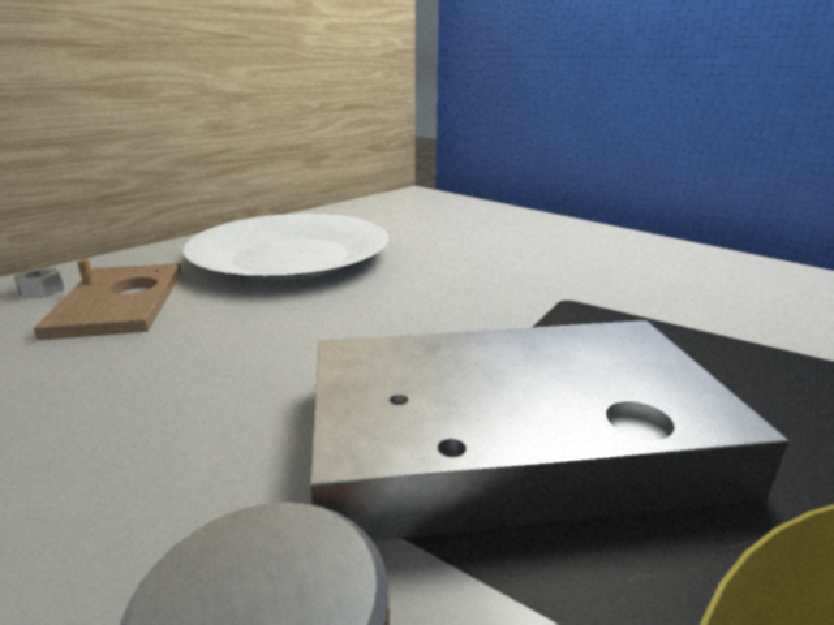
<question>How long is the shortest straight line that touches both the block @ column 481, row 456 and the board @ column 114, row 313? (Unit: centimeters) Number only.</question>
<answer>16.8</answer>
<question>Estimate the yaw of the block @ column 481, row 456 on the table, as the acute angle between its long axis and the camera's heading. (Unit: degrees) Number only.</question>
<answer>82</answer>
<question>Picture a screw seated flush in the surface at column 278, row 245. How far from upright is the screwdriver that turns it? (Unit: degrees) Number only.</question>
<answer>1</answer>
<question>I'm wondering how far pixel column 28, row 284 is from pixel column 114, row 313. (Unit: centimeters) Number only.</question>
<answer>11.3</answer>
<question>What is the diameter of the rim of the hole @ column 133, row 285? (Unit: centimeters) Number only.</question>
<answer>3.9</answer>
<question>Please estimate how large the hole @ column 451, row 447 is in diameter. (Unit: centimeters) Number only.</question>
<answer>1.3</answer>
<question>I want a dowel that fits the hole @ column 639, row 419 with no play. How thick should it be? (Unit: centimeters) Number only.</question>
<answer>3.1</answer>
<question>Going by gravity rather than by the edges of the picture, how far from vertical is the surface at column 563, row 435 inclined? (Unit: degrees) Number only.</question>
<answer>90</answer>
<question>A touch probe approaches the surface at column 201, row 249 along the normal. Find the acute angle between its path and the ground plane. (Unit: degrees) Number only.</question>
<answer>66</answer>
